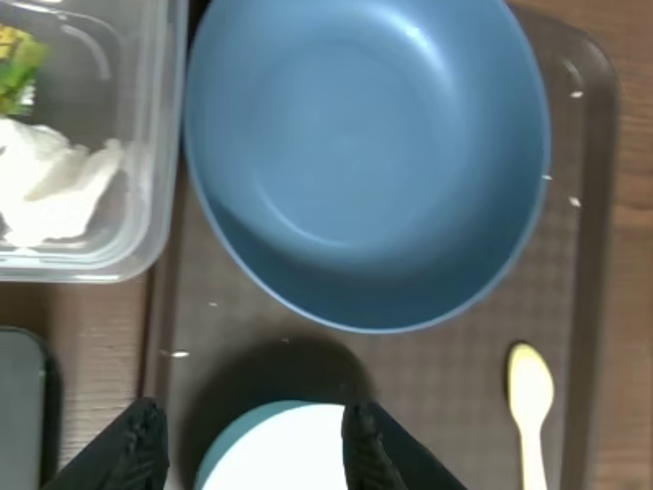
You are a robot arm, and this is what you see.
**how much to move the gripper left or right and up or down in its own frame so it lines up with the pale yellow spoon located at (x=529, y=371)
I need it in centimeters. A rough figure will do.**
The gripper should go 18 centimeters right and 15 centimeters down.

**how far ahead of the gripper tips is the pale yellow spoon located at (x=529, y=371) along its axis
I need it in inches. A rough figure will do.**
8 inches.

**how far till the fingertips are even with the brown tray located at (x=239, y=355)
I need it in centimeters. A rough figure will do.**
16 centimeters.

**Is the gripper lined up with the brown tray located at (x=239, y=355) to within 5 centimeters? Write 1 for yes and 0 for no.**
0

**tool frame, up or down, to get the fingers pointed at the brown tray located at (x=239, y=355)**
For pointing at the brown tray located at (x=239, y=355), the required vertical shift in the gripper's frame is down.

